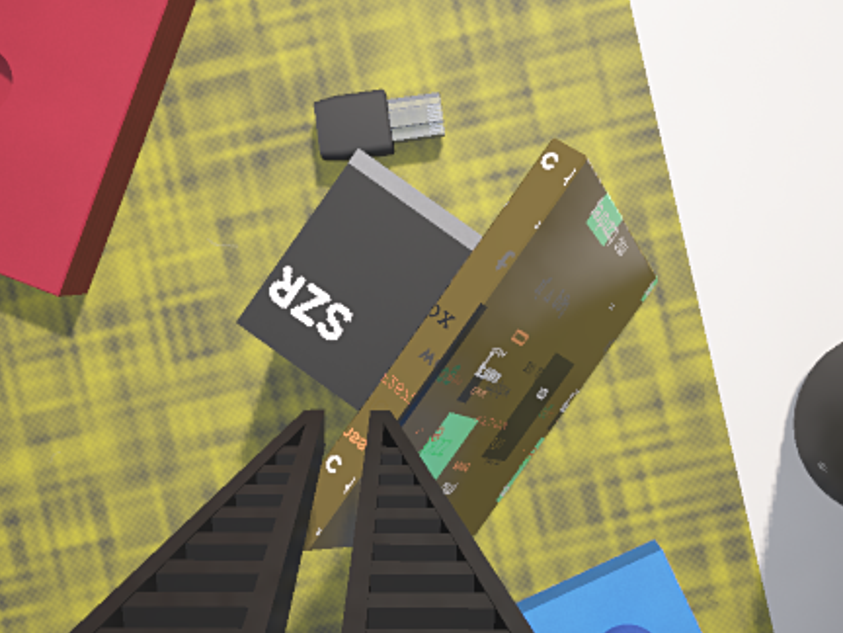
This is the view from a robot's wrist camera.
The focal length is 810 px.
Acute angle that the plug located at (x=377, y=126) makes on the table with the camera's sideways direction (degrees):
8
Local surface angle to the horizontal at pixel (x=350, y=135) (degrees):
0
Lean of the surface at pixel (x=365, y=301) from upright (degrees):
90
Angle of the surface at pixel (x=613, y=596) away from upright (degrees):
90
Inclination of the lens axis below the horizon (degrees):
86
